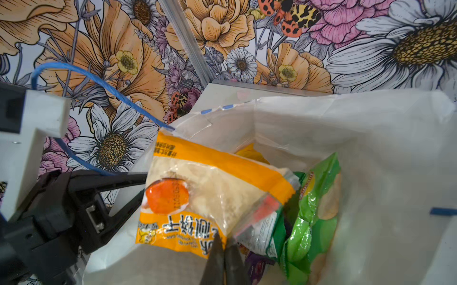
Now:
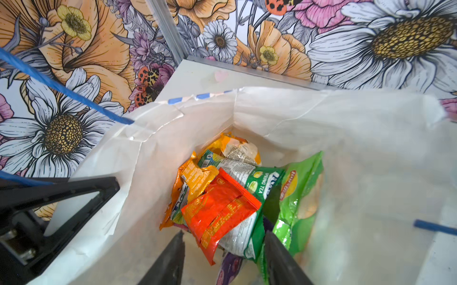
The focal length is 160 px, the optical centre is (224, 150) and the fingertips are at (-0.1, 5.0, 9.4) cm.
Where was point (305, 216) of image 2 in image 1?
[326, 217]
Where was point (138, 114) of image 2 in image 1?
[178, 123]
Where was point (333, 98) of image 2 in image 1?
[342, 101]
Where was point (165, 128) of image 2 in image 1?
[197, 136]
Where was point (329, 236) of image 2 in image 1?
[352, 236]
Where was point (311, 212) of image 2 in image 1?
[333, 213]
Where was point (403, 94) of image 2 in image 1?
[412, 92]
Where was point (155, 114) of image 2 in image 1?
[190, 123]
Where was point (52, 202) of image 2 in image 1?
[117, 189]
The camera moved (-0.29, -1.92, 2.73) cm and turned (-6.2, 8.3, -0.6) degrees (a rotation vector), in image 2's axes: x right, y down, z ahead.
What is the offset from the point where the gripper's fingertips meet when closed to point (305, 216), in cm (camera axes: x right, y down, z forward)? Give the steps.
Same point in image 1: (326, 217)
Lens distortion: small
Corrected for the turn = (326, 217) rotated by (6.2, -8.3, 0.6) degrees = (292, 194)
Parallax in y = 194 - 216 = -22 px
Pixels from centre = 194 - 150 = 44 px
Depth = (focal length × move down - pixels from centre × move ahead) / parallax = (160 × (-1.92) - 44 × 2.73) / (-22) = (-307.2 - 120.12) / (-22) = -427.32 / (-22) = 19.4 cm
Right of the camera ≈ 9.9 cm
Down from the camera ≈ 7.5 cm
From the fingertips = (right, down, depth) - fingertips = (9.9, 7.5, 19.4) - (-0.1, 5.0, 9.4) = (10.0, 2.5, 10.0) cm
Between the fingers? no
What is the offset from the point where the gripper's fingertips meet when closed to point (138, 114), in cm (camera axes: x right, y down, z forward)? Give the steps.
Same point in image 1: (178, 123)
Lens distortion: small
Corrected for the turn = (178, 123) rotated by (6.2, -8.3, 0.6) degrees = (150, 102)
Parallax in x = 150 - 138 = 12 px
Pixels from centre = 150 - 224 = -74 px
Depth = (focal length × move right - pixels from centre × move ahead) / parallax = (160 × (-0.29) - (-74) × 2.73) / 12 = (-46.4 - (-202.02)) / 12 = 155.62 / 12 = 13.0 cm
Right of the camera = (x - centre x) × depth / focal length = (138 - 224) × 13.0 / 160 = -7.0 cm
Down from the camera = (y - centre y) × depth / focal length = (114 - 150) × 13.0 / 160 = -2.9 cm
From the fingertips = (right, down, depth) - fingertips = (-7.0, -2.9, 13.0) - (-0.1, 5.0, 9.4) = (-6.9, -7.9, 3.6) cm
Between the fingers? no
